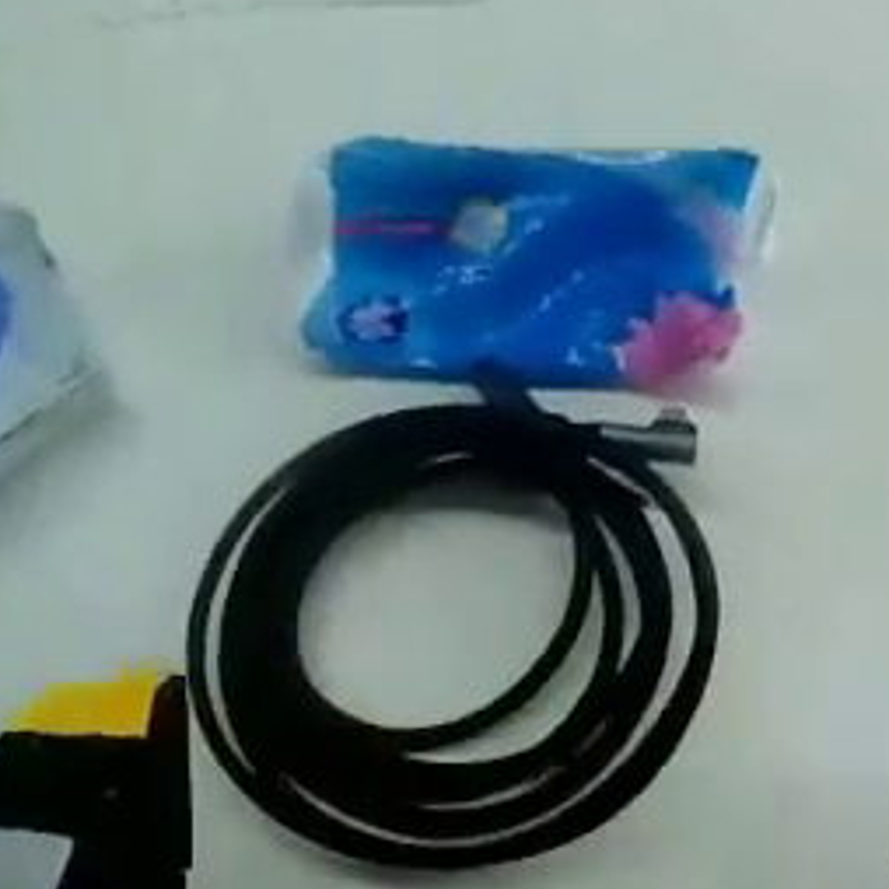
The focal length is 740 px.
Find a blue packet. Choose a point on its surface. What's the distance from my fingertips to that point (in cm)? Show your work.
Where the fingertips would meet: at (597, 654), depth ≈ 12.8 cm
Blue packet: at (544, 267), depth ≈ 22.1 cm
Ahead = object depth - fingertip depth = 22.1 - 12.8 = 9.3 cm
Right of the fingertips ≈ -0.9 cm
Down from the fingertips ≈ -8.1 cm
Straight-line distance = sqrt(ahead^2 + right^2 + down^2) = sqrt(9.3^2 + (-0.9)^2 + (-8.1)^2) = 12.4 cm
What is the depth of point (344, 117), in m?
0.306
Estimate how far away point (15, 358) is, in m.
0.208
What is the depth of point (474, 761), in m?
0.133
